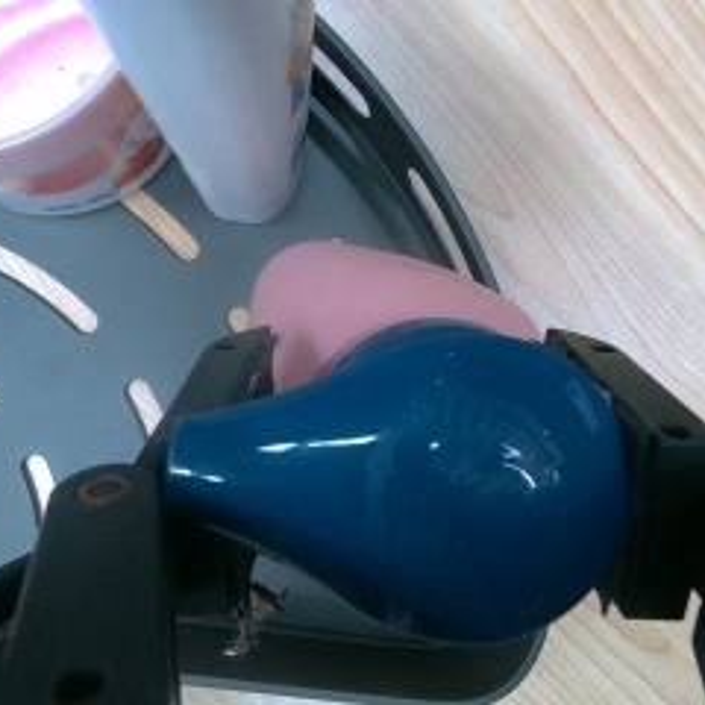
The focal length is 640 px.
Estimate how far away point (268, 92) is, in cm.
11.2
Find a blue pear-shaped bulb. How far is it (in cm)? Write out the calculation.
Pixel: (424, 477)
Edges: (292, 392), (609, 565)
Size in the image = sqrt((609 - 292)^2 + (565 - 392)^2) = 361 px
Real size: about 4.4 cm
Depth = focal length * real size / size in the image = 640 * 4.4 / 361 = 7.8 cm
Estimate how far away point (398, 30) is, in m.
0.217
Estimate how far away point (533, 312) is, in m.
0.221
